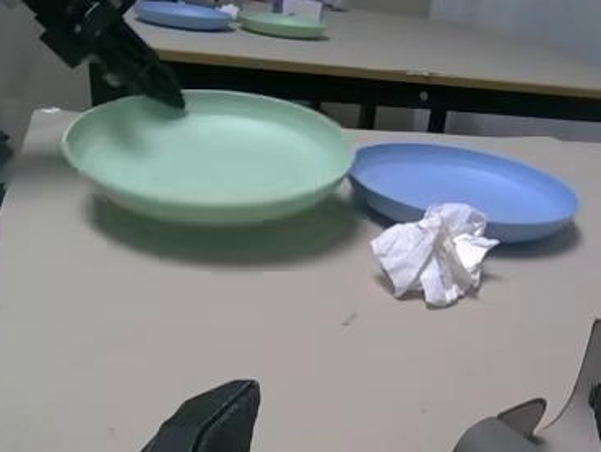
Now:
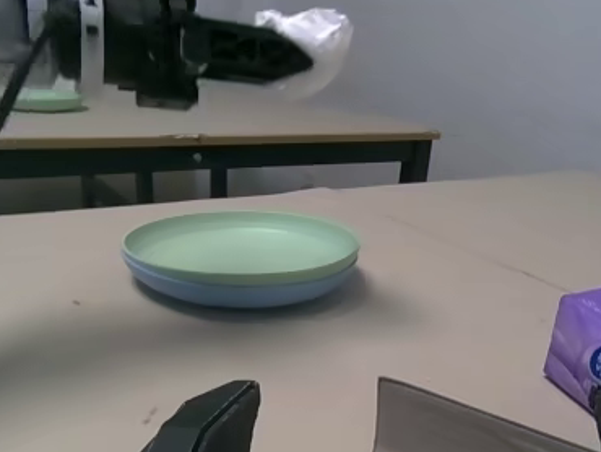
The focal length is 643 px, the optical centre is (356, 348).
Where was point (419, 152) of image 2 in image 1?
out of view
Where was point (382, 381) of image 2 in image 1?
[599, 323]
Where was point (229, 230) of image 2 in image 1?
[448, 163]
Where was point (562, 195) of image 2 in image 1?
out of view
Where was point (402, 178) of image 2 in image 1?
out of view
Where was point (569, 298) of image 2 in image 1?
out of view
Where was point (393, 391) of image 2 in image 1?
out of view
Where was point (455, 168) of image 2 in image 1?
out of view
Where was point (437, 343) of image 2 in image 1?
out of view
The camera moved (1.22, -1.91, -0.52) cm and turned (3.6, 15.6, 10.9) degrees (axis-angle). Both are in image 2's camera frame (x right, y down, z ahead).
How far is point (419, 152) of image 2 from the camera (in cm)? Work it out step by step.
Same point in image 1: out of view, so can't triangulate
Depth by eye ≈ 155.2 cm
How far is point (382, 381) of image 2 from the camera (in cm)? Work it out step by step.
Same point in image 1: (599, 323)
Lens distortion: small
Without the rotation = (599, 323) rotated by (-3.6, -15.6, -10.9) degrees = (409, 337)
Parallax in y = 337 - 381 = -44 px
Pixels from centre = 337 - 348 = -11 px
Depth = (focal length · move down - pixels from centre · move ahead) / parallax = (643 · (-1.91) - (-11) · (-0.52)) / (-44) = (-1228.13 - 5.72) / (-44) = -1233.85 / (-44) = 28.0 cm
